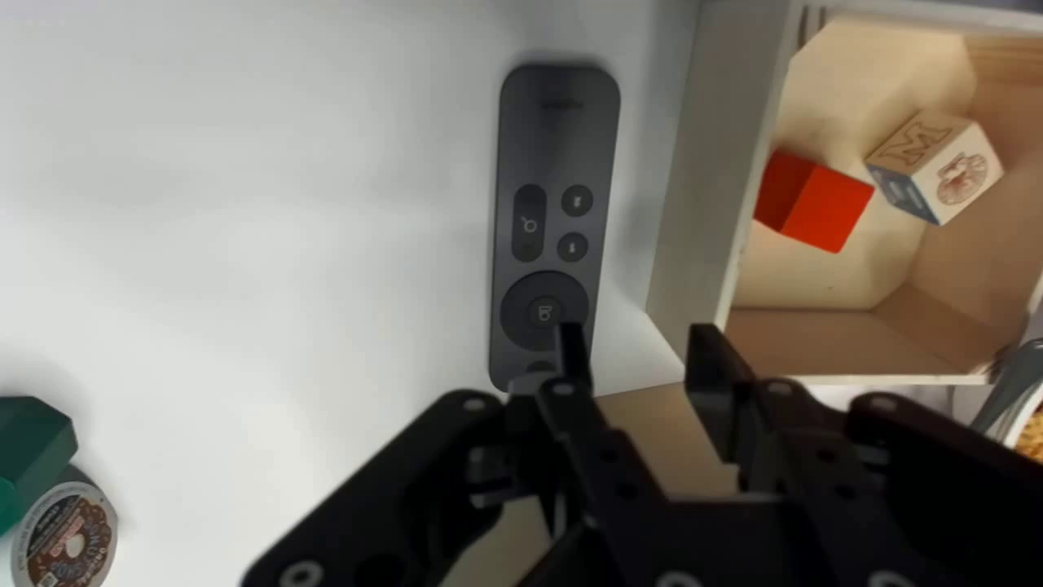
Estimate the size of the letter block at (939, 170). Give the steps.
Physical span ≈ 4.0 cm
Opposite edges: (902, 126), (968, 205)
Span in the image = sqrt((968 - 902)^2 + (205 - 126)^2) = 103 px
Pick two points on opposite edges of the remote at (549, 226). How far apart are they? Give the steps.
Physical span ≈ 4.5 cm
Opposite edges: (493, 224), (604, 229)
Span in the image = sqrt((604 - 493)^2 + (229 - 224)^2) = 111 px
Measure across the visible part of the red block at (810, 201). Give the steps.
Physical span ≈ 2.8 cm
Opposite edges: (794, 239), (825, 166)
Span in the image = sqrt((825 - 794)^2 + (239 - 166)^2) = 79 px
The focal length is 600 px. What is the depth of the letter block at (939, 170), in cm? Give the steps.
Distance = focal length * physical span / span in the image = 600 * 4.0 / 103 = 23.3 cm
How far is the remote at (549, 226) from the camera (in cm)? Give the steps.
Distance = focal length * physical span / span in the image = 600 * 4.5 / 111 = 24.3 cm
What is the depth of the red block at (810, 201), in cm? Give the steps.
Distance = focal length * physical span / span in the image = 600 * 2.8 / 79 = 21.3 cm
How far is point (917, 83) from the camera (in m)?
0.24
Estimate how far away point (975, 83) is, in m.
0.24
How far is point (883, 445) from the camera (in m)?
0.11
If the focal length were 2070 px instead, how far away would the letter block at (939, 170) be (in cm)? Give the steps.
Distance = focal length * physical span / span in the image = 2070 * 4.0 / 103 = 80.4 cm
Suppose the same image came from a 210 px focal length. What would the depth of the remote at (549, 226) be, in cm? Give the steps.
Distance = focal length * physical span / span in the image = 210 * 4.5 / 111 = 8.5 cm
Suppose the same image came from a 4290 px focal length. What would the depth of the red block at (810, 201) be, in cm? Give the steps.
Distance = focal length * physical span / span in the image = 4290 * 2.8 / 79 = 152.1 cm
